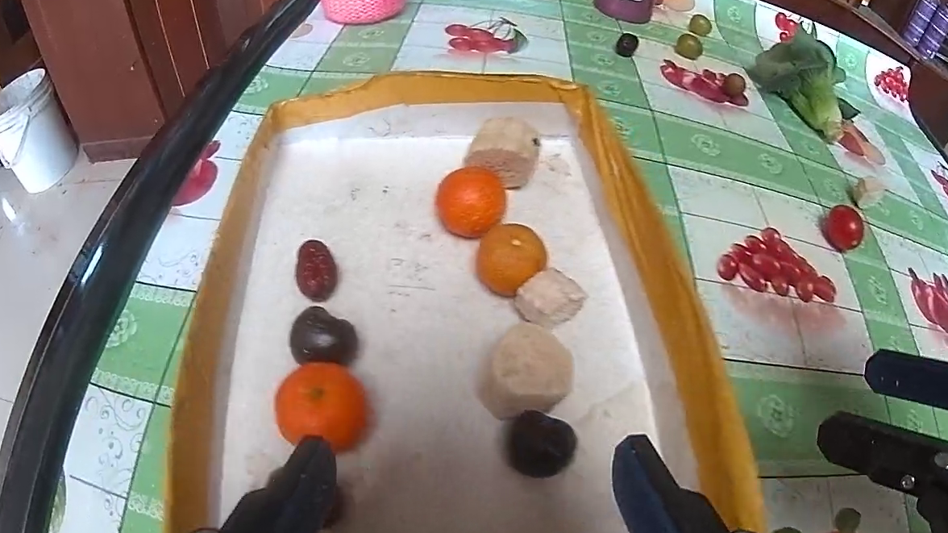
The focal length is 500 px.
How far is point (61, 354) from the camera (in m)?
0.182
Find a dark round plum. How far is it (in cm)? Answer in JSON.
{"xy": [541, 443], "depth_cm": 17.2}
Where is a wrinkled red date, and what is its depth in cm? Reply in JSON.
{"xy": [317, 268], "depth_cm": 21.0}
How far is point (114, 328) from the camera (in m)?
0.200
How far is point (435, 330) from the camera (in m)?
0.215
